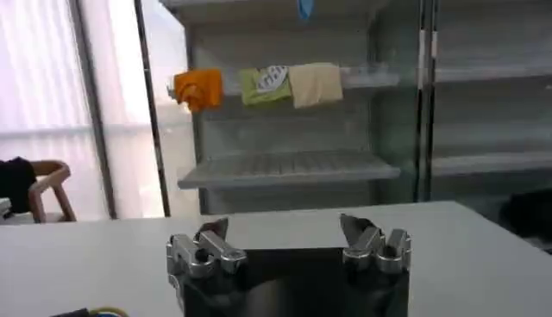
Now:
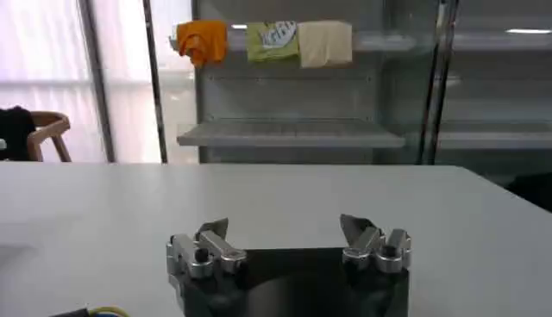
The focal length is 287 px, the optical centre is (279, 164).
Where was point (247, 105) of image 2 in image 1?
[244, 143]
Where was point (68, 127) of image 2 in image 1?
[69, 175]
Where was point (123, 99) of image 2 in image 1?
[123, 144]
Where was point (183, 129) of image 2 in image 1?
[183, 172]
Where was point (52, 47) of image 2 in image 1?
[53, 99]
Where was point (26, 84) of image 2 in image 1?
[26, 134]
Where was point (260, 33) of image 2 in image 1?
[254, 78]
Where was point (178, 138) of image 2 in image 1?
[179, 181]
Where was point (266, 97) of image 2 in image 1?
[262, 135]
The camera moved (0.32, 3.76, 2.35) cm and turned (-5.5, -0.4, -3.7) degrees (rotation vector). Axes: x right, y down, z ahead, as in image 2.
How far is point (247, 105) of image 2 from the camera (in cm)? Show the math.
Match in image 1: (244, 143)
Lens distortion: small
Without the rotation = (244, 143) rotated by (5.5, 0.4, 3.7) degrees = (248, 113)
Shift in y = 113 - 105 = 8 px, too small to triangulate
Depth by eye ≈ 146.1 cm
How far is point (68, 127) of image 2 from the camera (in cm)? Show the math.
Match in image 1: (69, 175)
Lens distortion: small
Without the rotation = (69, 175) rotated by (5.5, 0.4, 3.7) degrees = (72, 134)
Shift in y = 134 - 127 = 7 px, too small to triangulate
Depth by eye ≈ 153.7 cm
